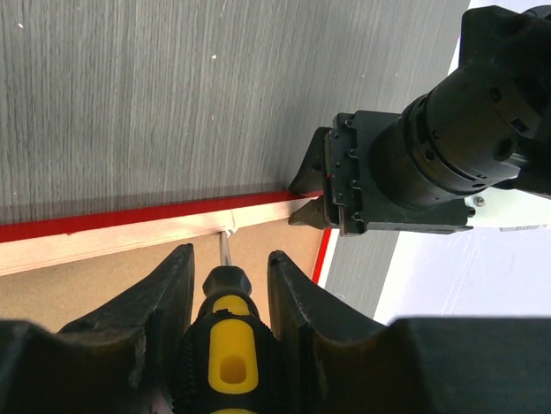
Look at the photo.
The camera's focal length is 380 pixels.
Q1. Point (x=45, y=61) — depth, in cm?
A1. Approximately 15.9 cm.

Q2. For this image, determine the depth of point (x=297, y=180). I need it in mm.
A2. That's 310 mm.

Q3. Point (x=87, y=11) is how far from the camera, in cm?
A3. Approximately 16.6 cm.

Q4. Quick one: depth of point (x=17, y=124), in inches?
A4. It's roughly 6.2 in from the lens.

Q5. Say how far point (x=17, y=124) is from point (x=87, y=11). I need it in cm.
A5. It's about 6.0 cm.

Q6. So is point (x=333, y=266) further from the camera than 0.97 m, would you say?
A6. No

